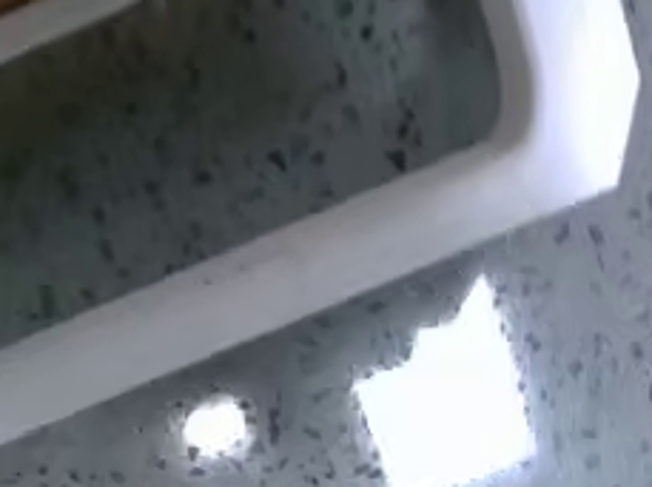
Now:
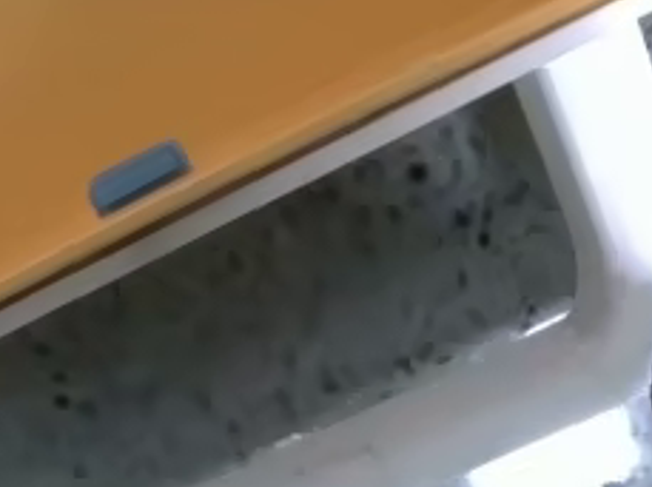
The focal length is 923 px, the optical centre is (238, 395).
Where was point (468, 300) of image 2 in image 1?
[346, 96]
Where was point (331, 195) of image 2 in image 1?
out of view
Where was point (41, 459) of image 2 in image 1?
out of view
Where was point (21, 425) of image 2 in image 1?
out of view
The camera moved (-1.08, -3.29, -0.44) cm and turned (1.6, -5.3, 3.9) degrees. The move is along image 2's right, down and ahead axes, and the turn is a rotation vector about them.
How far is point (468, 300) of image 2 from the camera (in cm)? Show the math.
Match in image 1: (346, 96)
Lens distortion: small
Corrected for the turn = (346, 96) rotated by (-1.6, 5.3, -3.9) degrees = (412, 111)
Disparity in y = 111 - 300 = -189 px
Pixels from centre = 111 - 395 = -284 px
Depth = (focal length × move down - pixels from centre × move ahead) / disparity = (923 × (-3.29) - (-284) × (-0.44)) / (-189) = (-3036.67 - 124.96) / (-189) = -3161.63 / (-189) = 16.7 cm
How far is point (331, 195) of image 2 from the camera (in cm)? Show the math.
Match in image 1: out of view, so can't triangulate
Estimated depth ≈ 16.2 cm
